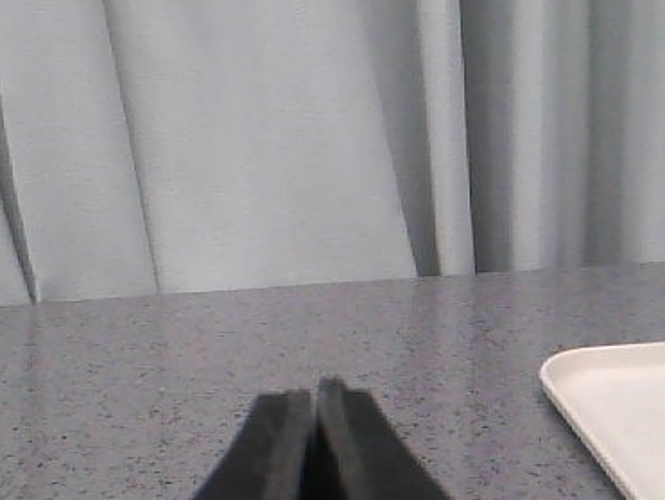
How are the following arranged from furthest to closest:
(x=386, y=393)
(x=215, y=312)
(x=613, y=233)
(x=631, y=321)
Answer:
(x=613, y=233)
(x=215, y=312)
(x=631, y=321)
(x=386, y=393)

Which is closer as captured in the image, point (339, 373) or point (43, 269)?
point (339, 373)

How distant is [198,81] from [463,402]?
31.3 cm

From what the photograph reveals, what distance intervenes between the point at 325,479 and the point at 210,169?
541 millimetres

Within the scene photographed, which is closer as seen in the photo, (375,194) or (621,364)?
(621,364)

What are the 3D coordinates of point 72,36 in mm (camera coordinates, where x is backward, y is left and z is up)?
(-590, 175, 144)

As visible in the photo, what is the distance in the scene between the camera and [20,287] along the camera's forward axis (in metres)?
0.637

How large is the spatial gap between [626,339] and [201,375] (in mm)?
239

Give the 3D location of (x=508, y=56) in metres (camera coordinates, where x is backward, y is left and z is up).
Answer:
(-0.639, -0.127, 0.140)

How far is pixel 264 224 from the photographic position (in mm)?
642

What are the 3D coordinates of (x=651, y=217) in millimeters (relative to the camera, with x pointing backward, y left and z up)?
(-661, -236, 24)

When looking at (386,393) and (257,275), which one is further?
(257,275)

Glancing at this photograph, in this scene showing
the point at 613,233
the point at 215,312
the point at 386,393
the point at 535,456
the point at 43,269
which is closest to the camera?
the point at 535,456

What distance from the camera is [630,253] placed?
2.217 ft

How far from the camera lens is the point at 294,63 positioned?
615 millimetres

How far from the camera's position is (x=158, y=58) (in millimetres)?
616

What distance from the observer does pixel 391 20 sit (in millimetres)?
626

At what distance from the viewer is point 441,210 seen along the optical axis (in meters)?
0.653

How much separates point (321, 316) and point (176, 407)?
150 millimetres

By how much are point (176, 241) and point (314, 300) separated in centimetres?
11.7

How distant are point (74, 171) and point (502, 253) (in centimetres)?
32.3

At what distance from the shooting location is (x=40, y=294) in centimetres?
63.7

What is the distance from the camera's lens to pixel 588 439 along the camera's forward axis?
0.364 meters
